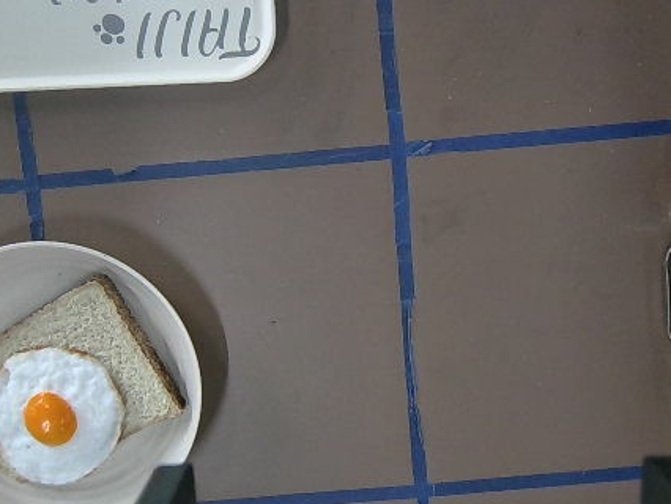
From where the picture was taken, the spot at 21,318 is about 50.7 cm away.
The estimated depth of the spot at 435,257 from the camera is 49.1 cm.
The range from the camera to the spot at 235,271 is 49.8 cm.
The camera sees the spot at 128,273 at a depth of 47.4 cm.
The Euclidean distance from the spot at 405,481 to the spot at 128,273 measures 23.8 cm.
In camera coordinates, the spot at 144,345 has a depth of 49.2 cm.
